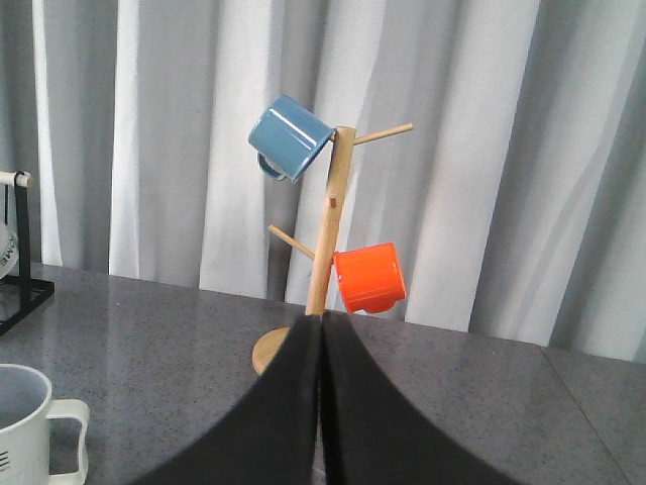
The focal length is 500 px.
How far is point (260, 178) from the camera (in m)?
0.691
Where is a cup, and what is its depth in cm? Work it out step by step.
Position in the image: (288, 136)
Opposite edges: (258, 120), (312, 160)
Size in the image = sqrt((312 - 258)^2 + (160 - 120)^2) = 67 px
Actual size: about 6.9 cm
Depth = focal length * actual size / size in the image = 500 * 6.9 / 67 = 51.5 cm
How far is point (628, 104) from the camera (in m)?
0.647
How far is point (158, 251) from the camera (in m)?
0.747
